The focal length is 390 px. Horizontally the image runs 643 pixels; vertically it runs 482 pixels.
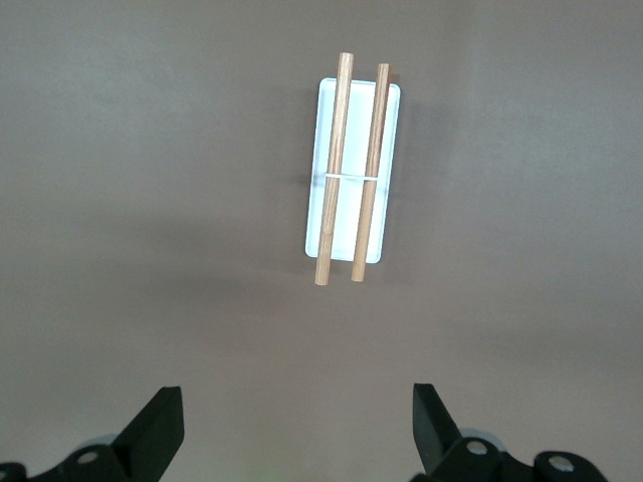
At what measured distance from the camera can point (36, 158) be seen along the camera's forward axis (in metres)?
0.556

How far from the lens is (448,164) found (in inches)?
20.73

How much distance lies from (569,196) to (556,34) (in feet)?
0.682

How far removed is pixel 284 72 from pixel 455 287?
0.380m

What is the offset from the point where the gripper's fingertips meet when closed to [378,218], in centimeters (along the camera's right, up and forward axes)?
(8.4, 9.9, 37.4)

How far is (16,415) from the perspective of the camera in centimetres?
63.3

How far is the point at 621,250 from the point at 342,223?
39.0cm

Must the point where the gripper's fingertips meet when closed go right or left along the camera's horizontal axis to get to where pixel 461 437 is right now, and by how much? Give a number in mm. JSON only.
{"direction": "right", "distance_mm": 51}

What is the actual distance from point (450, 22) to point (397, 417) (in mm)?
563

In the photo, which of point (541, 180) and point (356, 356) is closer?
point (541, 180)

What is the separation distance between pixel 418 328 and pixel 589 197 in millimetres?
294

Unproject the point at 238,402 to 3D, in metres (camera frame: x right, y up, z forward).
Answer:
(-0.135, -0.246, 0.609)

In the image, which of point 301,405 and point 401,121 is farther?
point 301,405

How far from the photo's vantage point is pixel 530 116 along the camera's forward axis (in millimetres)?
510

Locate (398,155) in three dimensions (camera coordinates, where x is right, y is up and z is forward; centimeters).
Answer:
(10.0, 12.2, 52.8)

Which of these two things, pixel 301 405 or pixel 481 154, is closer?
pixel 481 154

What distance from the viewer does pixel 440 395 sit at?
58.7cm

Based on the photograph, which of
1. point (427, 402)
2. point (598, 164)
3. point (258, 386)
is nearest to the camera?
point (427, 402)

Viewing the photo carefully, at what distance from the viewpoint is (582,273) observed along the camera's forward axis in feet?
1.780

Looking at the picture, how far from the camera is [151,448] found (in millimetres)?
123

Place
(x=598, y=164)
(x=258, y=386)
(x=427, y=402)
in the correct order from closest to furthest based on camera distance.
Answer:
(x=427, y=402) < (x=598, y=164) < (x=258, y=386)

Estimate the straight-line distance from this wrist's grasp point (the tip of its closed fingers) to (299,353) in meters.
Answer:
0.438

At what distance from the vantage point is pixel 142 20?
51.6 cm

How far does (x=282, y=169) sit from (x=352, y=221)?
12.2 centimetres

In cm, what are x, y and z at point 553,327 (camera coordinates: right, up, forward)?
(33.1, -11.9, 55.9)

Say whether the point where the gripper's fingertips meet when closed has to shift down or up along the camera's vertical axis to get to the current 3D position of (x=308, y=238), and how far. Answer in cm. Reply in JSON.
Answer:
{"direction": "up", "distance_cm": 7.2}

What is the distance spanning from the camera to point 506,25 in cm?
49.2
